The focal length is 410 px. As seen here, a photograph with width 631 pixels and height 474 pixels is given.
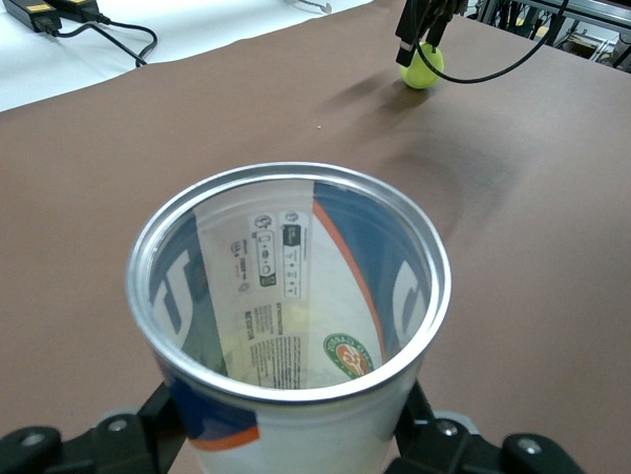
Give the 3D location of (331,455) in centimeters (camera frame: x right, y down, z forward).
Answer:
(0.4, 5.5, 10.0)

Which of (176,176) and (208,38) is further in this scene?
(208,38)

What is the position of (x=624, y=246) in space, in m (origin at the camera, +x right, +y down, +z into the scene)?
(0.332, 0.010, 0.429)

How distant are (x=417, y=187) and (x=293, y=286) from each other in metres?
0.341

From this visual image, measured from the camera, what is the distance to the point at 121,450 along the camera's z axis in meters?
0.097

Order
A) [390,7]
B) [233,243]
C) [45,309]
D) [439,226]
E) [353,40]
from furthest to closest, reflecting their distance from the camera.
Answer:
[390,7], [353,40], [439,226], [45,309], [233,243]

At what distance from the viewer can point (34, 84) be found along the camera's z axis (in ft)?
1.767

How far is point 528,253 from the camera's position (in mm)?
405

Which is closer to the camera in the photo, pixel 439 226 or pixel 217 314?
pixel 217 314

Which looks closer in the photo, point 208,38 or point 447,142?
point 447,142

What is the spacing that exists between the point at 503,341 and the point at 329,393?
29.3cm

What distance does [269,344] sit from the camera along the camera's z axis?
169mm

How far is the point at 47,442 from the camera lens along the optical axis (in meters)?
0.101

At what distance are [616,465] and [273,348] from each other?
0.868 feet

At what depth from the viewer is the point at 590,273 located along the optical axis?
39.4 centimetres

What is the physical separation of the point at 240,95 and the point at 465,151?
31.1 centimetres

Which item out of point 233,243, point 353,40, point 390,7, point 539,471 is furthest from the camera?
point 390,7

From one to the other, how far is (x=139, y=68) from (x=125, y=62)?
0.041 meters

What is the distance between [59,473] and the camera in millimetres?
100

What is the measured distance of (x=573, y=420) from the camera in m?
0.287

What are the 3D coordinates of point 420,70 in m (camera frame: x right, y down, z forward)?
(0.157, -0.247, 0.606)

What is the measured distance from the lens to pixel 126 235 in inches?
14.28

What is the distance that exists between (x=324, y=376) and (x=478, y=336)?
0.640ft
